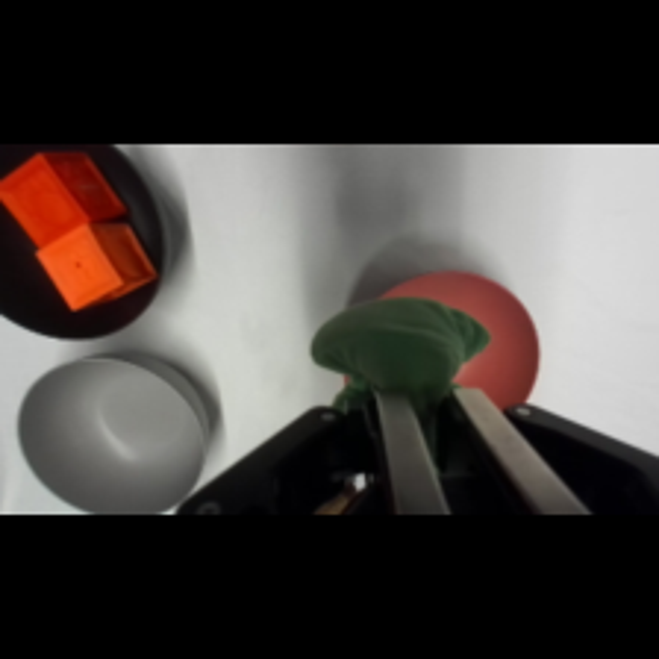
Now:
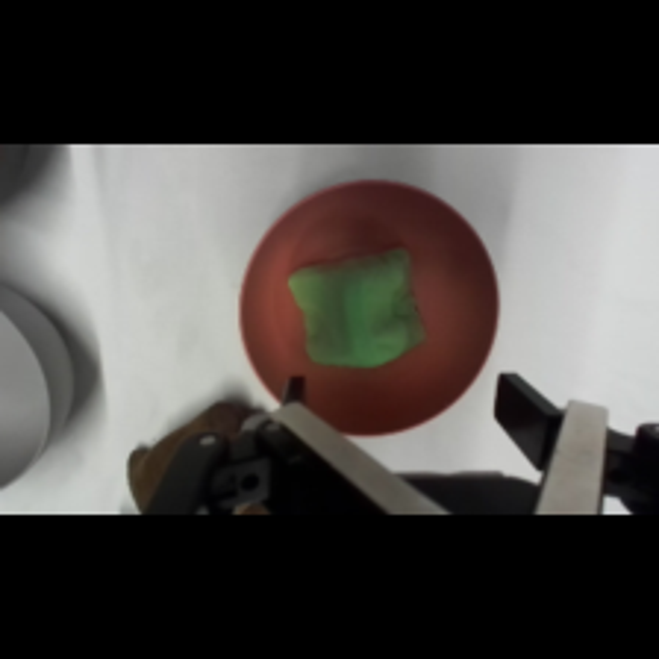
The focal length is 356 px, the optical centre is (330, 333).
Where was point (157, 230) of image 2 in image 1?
[260, 304]
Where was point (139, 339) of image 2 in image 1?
[250, 384]
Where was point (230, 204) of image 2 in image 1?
[315, 279]
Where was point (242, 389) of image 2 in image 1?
hidden
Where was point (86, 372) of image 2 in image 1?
[211, 411]
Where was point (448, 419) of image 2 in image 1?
hidden
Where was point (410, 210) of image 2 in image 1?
[459, 280]
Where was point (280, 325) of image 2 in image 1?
hidden
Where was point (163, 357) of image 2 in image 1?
[268, 395]
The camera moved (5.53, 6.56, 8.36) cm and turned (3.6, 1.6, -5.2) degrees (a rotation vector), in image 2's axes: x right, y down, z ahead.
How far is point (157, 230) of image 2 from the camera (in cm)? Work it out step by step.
Same point in image 1: (260, 304)
Lens distortion: small
With the camera's turn undone = (260, 304) rotated by (-3.6, -1.6, 5.2) degrees = (252, 320)
Disparity in x = 252 - 157 = 95 px
Pixels from centre = 252 - 330 = -78 px
Depth = (focal length * move right - pixels from centre * move ahead) / disparity = (356 * 5.53 - (-78) * 8.36) / 95 = (1968.68 - (-652.08)) / 95 = 2620.76 / 95 = 27.6 cm
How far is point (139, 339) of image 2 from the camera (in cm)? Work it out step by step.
Same point in image 1: (250, 384)
Lens distortion: small
With the camera's turn undone = (250, 384) rotated by (-3.6, -1.6, 5.2) degrees = (233, 399)
Disparity in x = 233 - 139 = 94 px
Pixels from centre = 233 - 330 = -97 px
Depth = (focal length * move right - pixels from centre * move ahead) / disparity = (356 * 5.53 - (-97) * 8.36) / 94 = (1968.68 - (-810.92)) / 94 = 2779.6 / 94 = 29.6 cm
